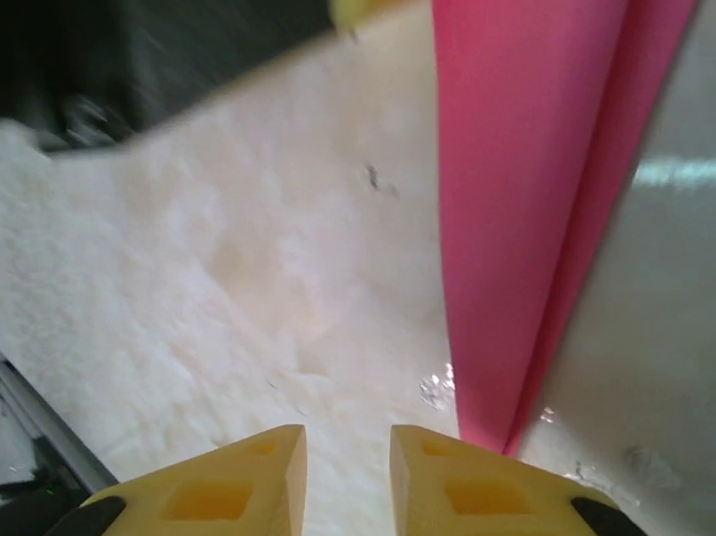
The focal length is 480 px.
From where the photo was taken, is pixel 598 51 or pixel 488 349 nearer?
pixel 598 51

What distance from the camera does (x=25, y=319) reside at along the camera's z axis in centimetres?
41.9

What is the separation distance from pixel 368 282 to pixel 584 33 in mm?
73

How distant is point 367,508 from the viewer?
0.144 metres

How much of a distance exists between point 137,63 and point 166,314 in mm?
172

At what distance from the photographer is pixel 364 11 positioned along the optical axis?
0.200 ft

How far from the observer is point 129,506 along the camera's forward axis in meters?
0.061

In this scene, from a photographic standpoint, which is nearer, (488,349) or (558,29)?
(558,29)

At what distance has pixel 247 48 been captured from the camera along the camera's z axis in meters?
0.062

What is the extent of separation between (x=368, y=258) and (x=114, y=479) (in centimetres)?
30.5

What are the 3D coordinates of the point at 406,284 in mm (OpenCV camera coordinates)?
(12, 4, 120)

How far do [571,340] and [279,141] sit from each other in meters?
0.097

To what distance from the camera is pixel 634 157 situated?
8.2cm

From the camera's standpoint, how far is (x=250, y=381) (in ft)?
0.582

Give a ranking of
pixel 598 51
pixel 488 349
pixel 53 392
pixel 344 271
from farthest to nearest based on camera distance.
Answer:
pixel 53 392, pixel 344 271, pixel 488 349, pixel 598 51

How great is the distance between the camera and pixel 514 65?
9.3 centimetres

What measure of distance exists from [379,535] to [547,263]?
3.86 inches

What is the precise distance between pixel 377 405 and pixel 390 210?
5.5 cm

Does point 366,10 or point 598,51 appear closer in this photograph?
point 366,10

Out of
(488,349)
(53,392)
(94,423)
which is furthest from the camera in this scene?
(53,392)

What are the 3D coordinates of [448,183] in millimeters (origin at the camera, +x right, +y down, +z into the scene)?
(20, -19, 108)

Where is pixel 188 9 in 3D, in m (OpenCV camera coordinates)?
(-0.021, -0.033, 0.059)

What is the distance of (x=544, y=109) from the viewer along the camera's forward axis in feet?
0.297
